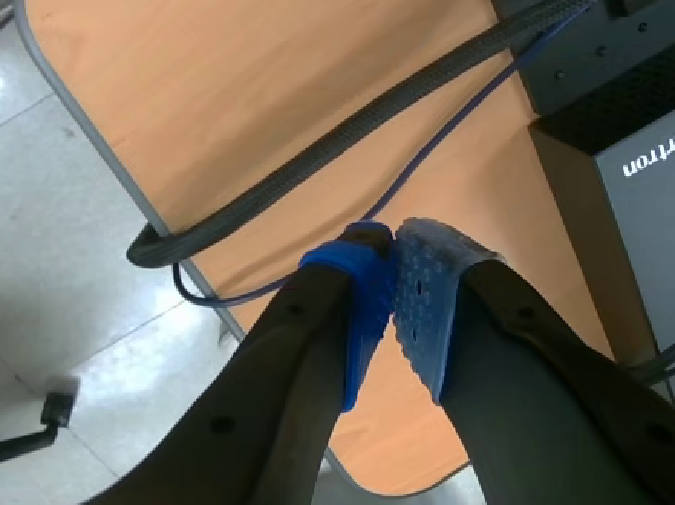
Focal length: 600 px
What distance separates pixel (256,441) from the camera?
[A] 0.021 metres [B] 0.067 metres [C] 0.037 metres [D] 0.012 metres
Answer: B
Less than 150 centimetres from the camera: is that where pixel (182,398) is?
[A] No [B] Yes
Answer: B
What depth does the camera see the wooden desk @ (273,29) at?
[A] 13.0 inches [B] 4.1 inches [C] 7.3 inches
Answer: A
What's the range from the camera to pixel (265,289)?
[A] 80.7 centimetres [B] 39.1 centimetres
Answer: B
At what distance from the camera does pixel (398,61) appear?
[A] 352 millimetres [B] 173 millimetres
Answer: A
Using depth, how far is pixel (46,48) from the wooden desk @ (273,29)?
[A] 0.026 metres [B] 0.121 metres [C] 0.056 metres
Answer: B
